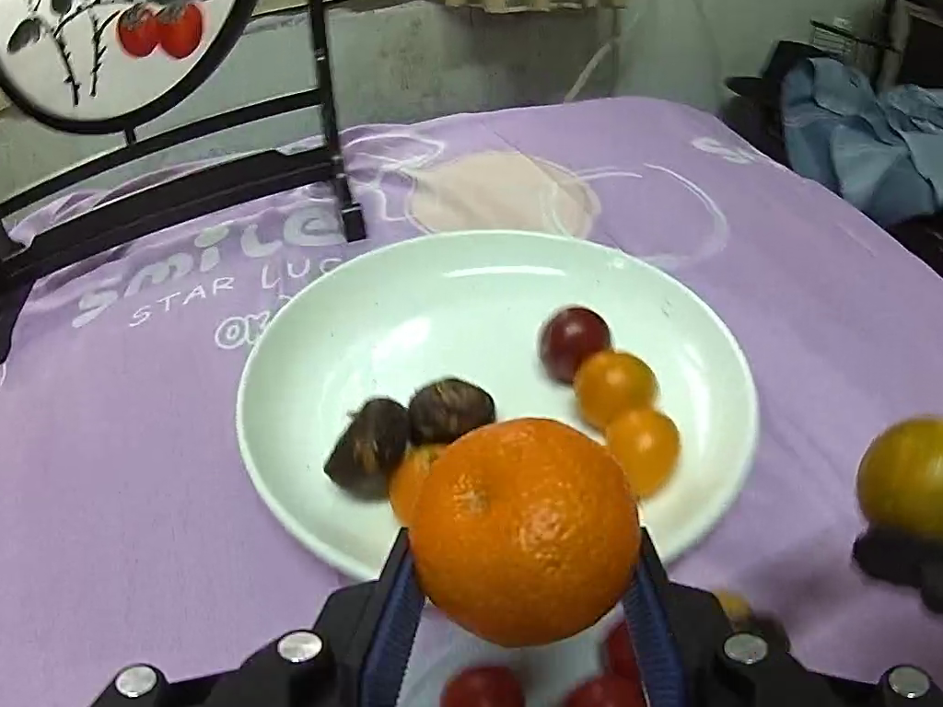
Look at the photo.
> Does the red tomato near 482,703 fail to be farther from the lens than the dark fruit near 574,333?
yes
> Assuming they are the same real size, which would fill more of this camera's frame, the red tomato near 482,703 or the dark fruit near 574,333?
the red tomato
